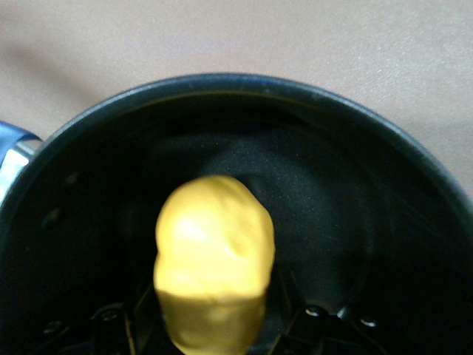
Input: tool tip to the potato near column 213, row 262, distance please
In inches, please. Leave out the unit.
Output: 2.2
